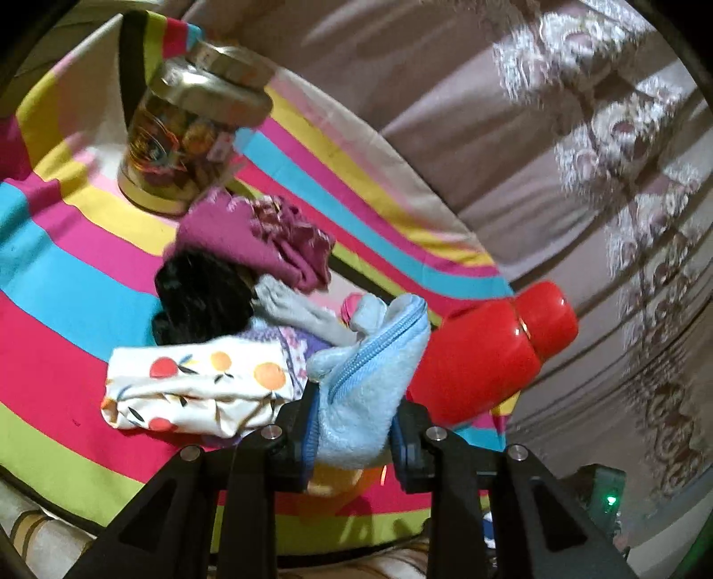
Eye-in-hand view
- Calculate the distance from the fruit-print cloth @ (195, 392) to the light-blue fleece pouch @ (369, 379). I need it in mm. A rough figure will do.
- 95 millimetres.
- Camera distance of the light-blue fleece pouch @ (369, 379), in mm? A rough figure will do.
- 91 millimetres.
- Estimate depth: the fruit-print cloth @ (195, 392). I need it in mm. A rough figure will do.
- 123 millimetres.
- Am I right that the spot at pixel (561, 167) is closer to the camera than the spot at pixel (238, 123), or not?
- No.
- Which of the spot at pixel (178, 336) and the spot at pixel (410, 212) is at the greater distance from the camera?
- The spot at pixel (410, 212).
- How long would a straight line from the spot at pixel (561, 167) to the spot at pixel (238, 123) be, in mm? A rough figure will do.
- 669 millimetres.
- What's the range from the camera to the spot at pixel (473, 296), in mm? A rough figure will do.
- 615 millimetres.
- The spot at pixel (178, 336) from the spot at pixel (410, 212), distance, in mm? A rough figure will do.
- 553 millimetres.
